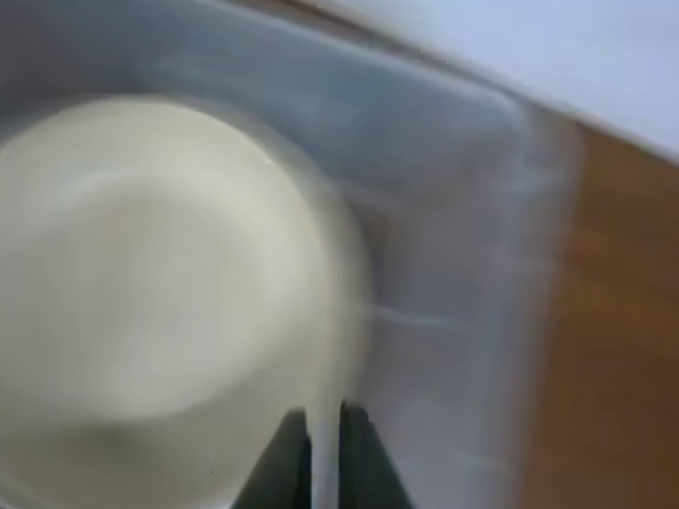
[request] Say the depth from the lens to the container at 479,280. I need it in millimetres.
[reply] About 367 mm.
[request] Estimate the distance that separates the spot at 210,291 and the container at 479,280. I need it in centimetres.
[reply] About 18.2 cm.
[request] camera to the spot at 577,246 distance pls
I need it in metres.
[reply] About 0.387 m.
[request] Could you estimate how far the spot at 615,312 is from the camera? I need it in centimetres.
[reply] About 38.3 cm.
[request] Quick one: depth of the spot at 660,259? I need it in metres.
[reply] About 0.398 m.
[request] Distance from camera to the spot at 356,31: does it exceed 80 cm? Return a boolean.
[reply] False
